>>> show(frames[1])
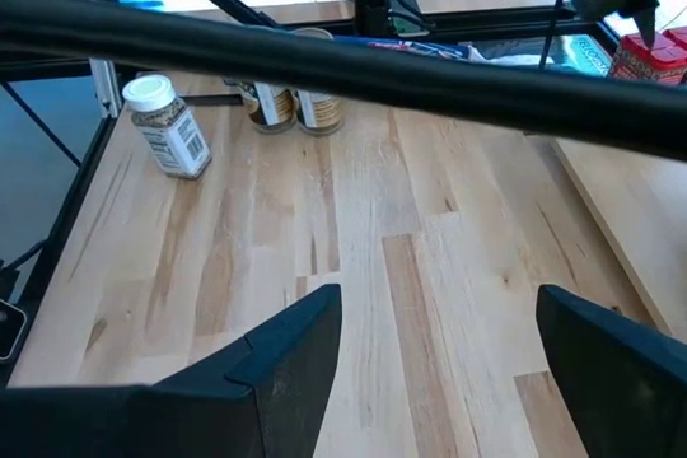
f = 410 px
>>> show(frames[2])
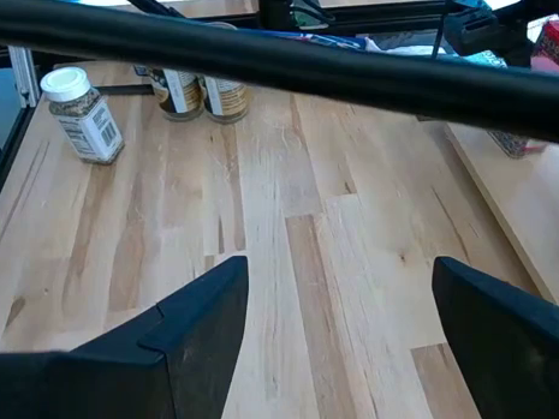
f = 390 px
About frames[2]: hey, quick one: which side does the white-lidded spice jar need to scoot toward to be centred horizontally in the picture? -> right
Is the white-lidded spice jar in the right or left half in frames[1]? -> left
